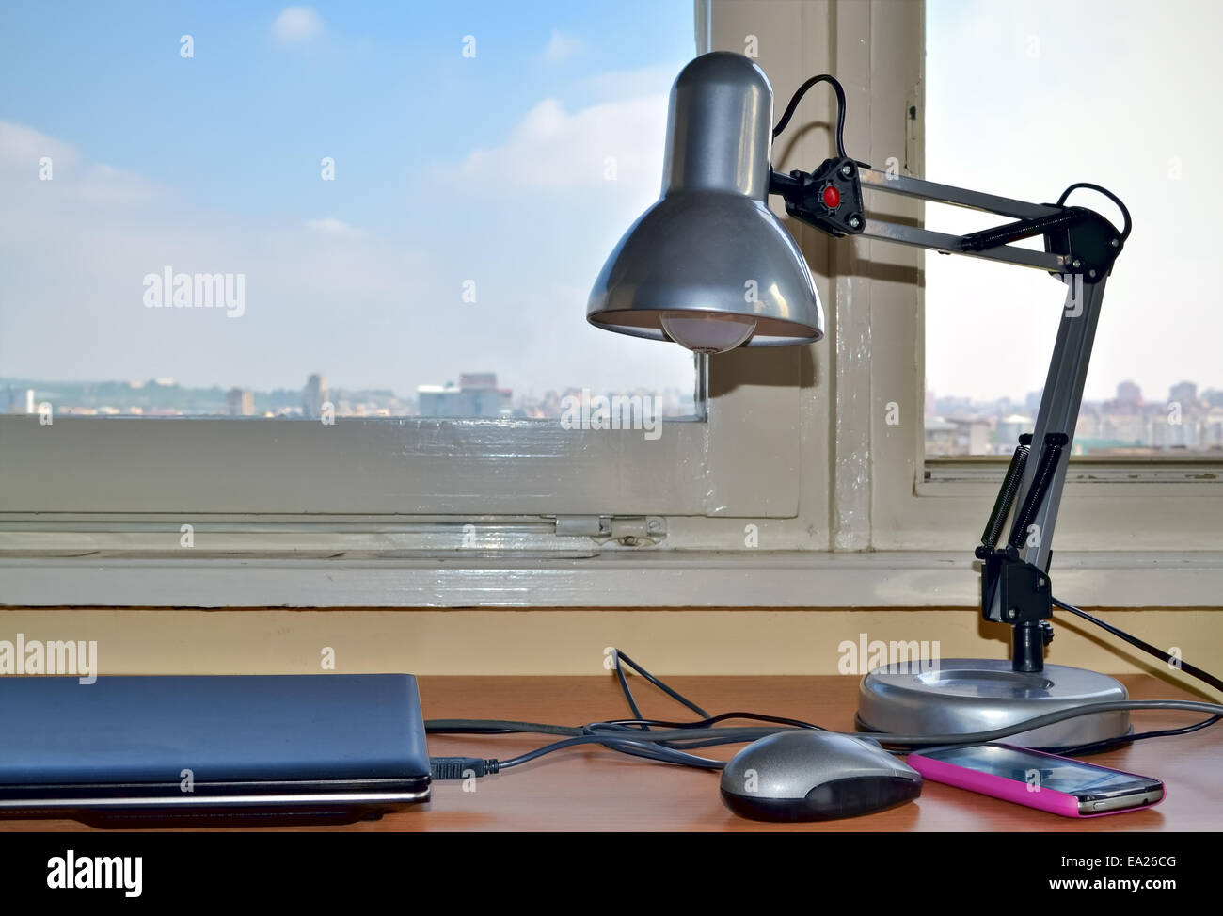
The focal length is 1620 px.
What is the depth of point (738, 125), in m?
0.865
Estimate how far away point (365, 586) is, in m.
1.160
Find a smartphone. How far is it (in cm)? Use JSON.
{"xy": [1039, 778], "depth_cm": 78.7}
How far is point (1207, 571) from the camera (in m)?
1.167
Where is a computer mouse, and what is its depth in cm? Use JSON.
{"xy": [815, 778], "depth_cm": 75.3}
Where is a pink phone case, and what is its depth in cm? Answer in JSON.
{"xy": [1015, 786], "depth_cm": 78.3}
